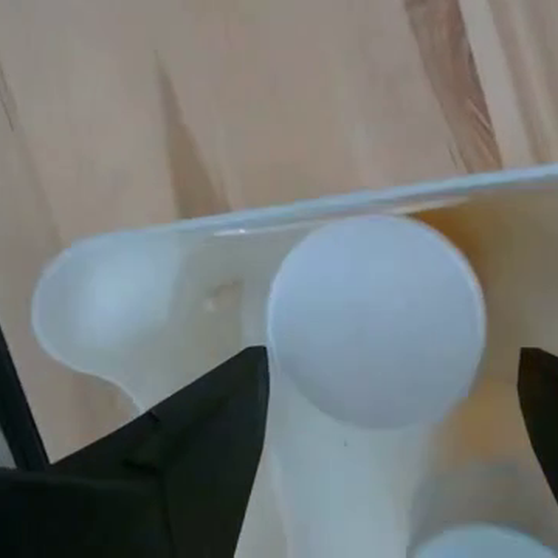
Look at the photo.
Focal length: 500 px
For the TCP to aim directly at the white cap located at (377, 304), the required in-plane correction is 0.5cm left and 1.7cm up.
